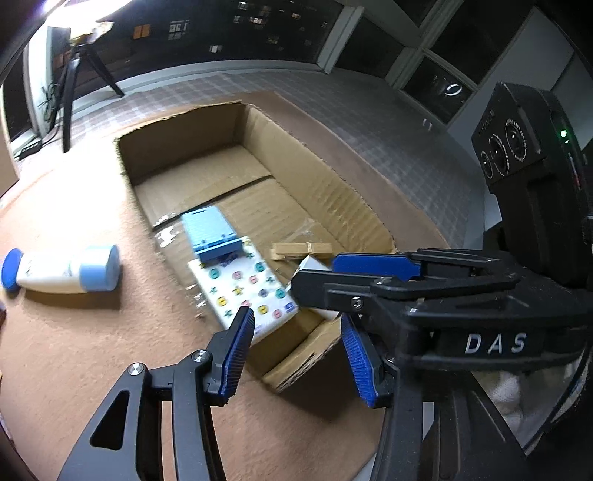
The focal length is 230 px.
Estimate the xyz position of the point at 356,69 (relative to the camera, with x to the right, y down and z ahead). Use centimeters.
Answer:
(29.7, -90.1, 84.9)

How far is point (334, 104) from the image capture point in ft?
1.668

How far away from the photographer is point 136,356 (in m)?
0.138

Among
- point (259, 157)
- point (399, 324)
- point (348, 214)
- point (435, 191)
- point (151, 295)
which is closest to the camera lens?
point (399, 324)

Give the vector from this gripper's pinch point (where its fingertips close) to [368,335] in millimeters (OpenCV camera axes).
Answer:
(30, 0, -44)

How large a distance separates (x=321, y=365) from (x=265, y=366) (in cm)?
5.2

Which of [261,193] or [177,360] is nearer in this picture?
[177,360]

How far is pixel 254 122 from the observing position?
0.252 metres

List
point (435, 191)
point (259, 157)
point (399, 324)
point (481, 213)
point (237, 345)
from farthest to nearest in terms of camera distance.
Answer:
point (481, 213)
point (435, 191)
point (259, 157)
point (237, 345)
point (399, 324)

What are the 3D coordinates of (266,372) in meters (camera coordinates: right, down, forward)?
(-0.025, 0.103, 0.172)

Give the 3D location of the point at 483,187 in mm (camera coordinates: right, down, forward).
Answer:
(824, -275, 730)

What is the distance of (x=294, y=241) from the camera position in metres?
0.232

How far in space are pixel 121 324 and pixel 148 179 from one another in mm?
164

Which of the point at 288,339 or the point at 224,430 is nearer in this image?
the point at 224,430

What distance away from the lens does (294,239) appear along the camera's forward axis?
0.233m

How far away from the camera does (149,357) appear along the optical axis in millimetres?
142

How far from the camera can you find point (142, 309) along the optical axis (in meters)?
0.159

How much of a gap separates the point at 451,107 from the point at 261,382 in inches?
61.66

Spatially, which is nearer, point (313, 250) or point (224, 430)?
point (224, 430)

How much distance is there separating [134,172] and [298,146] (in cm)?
19.3

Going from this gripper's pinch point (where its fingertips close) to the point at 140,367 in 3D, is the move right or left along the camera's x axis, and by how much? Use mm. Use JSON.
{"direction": "left", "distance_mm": 58}

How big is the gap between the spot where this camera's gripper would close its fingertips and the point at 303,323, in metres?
0.082

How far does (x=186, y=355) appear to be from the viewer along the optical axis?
0.155m

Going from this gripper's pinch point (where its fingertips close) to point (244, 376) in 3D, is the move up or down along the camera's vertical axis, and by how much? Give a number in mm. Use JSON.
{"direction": "down", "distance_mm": 69}

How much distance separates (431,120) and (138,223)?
138.3cm

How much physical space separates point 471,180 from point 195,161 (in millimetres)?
930

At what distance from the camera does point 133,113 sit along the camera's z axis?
281mm
